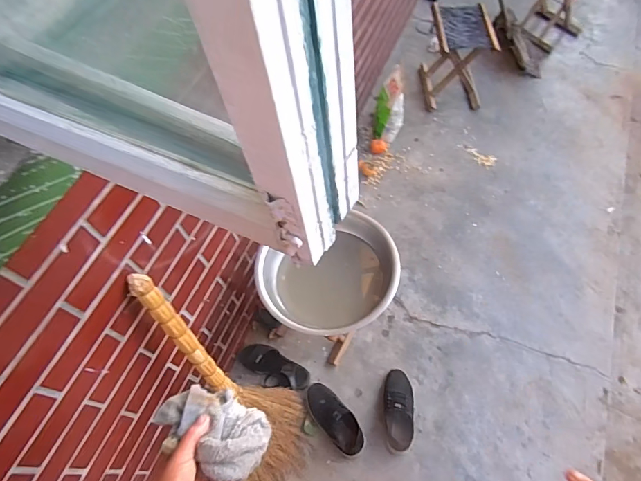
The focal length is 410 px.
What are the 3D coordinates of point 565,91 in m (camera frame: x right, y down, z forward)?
(1.270, -0.773, 2.043)

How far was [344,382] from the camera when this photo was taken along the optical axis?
134.9 cm

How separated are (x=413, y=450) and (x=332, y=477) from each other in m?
0.266

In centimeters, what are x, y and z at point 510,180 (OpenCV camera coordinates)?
(85.4, -26.5, 176.9)

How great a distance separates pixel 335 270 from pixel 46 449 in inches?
28.41

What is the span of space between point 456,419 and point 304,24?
4.390 ft

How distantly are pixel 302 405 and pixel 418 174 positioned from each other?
42.89 inches

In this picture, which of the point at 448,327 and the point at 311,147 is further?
the point at 448,327

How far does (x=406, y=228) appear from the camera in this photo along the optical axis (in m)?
1.644

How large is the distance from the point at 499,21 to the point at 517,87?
0.414 m

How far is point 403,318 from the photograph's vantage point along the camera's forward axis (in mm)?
1447

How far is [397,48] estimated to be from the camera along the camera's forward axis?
2288 mm

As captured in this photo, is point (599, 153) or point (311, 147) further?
point (599, 153)

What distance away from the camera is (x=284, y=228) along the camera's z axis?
342 millimetres

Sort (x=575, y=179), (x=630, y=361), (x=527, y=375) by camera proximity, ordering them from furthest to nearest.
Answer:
1. (x=575, y=179)
2. (x=630, y=361)
3. (x=527, y=375)

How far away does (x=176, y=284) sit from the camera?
3.189 ft

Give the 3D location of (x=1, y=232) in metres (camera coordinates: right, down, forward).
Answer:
(-0.405, -0.008, 0.556)

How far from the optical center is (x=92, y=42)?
655 millimetres

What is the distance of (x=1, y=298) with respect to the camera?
590 mm

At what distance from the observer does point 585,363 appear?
1324 mm

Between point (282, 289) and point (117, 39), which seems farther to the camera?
point (282, 289)

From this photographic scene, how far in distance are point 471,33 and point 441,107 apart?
13.28 inches

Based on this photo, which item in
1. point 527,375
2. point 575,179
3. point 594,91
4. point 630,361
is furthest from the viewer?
point 594,91
